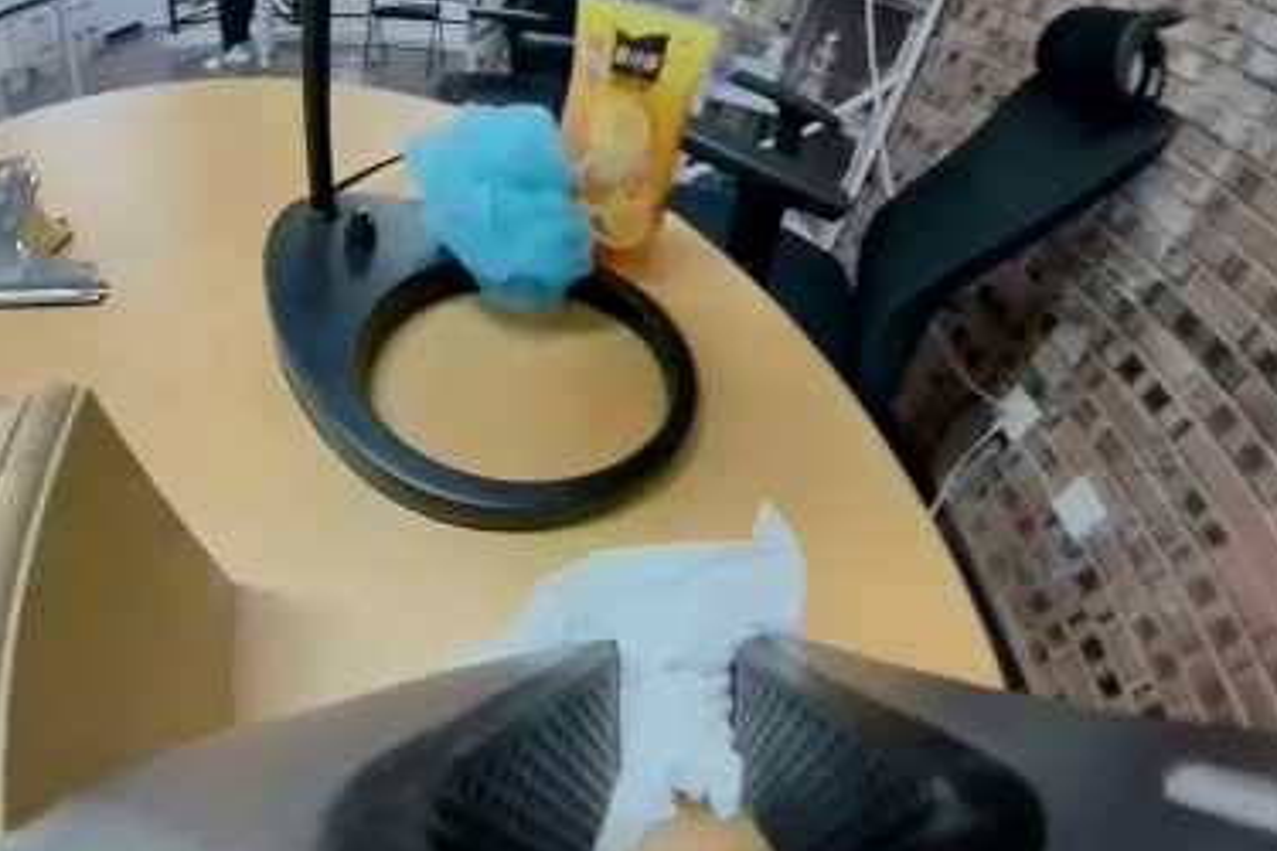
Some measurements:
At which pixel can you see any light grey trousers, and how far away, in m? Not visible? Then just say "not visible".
not visible
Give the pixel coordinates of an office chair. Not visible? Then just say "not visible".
(1019, 182)
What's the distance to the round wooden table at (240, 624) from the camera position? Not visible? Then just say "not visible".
about 0.109 metres
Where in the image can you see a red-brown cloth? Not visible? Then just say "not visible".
not visible
